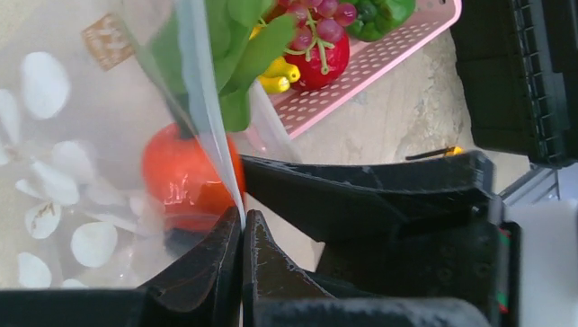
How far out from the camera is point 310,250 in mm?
460

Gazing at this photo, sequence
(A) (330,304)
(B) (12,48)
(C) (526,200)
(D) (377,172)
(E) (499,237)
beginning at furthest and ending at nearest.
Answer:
(C) (526,200) > (B) (12,48) > (D) (377,172) > (E) (499,237) > (A) (330,304)

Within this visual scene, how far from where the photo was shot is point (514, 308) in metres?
0.132

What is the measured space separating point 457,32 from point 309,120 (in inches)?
13.08

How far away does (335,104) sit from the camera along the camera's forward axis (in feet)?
1.137

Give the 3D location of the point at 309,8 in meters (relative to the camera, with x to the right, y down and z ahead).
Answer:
(0.017, -0.128, 0.317)

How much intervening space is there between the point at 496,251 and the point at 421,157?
0.425m

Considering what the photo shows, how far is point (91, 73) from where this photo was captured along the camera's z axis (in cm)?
29.8

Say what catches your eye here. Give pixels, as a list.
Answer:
- zipper strip [195, 69]
- clear dotted zip-top bag [49, 140]

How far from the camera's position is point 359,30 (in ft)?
1.376

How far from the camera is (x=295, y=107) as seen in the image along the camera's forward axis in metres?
0.375

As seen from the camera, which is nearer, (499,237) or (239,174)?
(499,237)

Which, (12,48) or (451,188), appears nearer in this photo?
(451,188)

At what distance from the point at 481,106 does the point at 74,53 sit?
52.4cm

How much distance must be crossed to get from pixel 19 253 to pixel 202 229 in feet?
0.760

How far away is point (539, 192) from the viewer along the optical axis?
734mm

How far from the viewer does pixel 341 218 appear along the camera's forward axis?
0.628 ft

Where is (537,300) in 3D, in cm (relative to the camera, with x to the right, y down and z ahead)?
(8.1, 4.4, 13.2)
